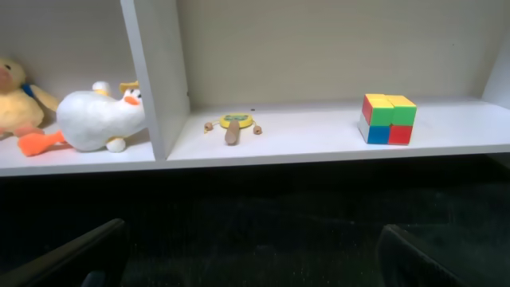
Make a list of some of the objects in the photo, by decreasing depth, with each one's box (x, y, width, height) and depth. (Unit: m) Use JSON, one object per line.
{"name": "yellow rattle drum", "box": [204, 113, 58, 32], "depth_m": 0.384}
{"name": "yellow duck plush toy", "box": [0, 58, 59, 79], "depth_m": 0.380}
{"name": "white duck plush toy", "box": [18, 81, 127, 75], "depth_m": 0.313}
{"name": "colorful puzzle cube", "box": [358, 94, 59, 50], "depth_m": 0.308}

